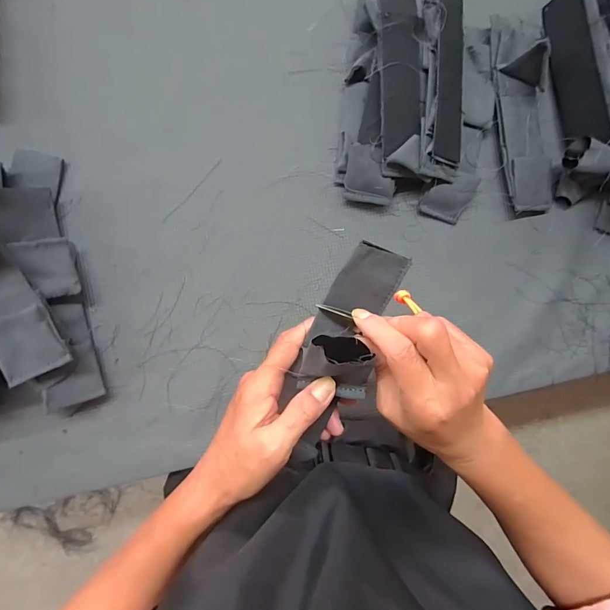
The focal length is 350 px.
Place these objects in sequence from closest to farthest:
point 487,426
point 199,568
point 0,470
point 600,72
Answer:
point 199,568 < point 487,426 < point 600,72 < point 0,470

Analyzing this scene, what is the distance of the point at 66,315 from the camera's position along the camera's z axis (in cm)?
32.8

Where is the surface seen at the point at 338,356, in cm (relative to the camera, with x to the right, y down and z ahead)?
(2.0, 2.9, 20.9)

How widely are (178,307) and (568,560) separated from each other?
14.53 inches

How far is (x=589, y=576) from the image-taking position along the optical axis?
0.836 feet

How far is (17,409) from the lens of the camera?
353mm

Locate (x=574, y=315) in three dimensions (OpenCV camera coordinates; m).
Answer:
(0.294, 0.009, 0.379)

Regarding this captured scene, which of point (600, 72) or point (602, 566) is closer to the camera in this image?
point (602, 566)

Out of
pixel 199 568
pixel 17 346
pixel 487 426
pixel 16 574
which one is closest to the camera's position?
pixel 199 568

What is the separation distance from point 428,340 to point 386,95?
25.1cm

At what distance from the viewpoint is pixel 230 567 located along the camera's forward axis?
19.3cm

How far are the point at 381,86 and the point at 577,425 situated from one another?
4.572 ft

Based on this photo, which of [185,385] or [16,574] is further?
[16,574]

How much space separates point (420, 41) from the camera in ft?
1.041

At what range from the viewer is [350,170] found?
1.085ft

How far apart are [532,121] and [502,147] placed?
4.9 centimetres

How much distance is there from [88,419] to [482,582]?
1.141 ft

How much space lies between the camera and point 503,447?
250mm

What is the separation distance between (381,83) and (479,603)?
38.5 cm

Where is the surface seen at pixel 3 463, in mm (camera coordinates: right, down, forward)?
(-296, 154, 368)

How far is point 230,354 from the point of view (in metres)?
0.361

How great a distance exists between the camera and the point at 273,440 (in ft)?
0.698

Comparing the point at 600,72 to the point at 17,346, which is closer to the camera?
the point at 17,346
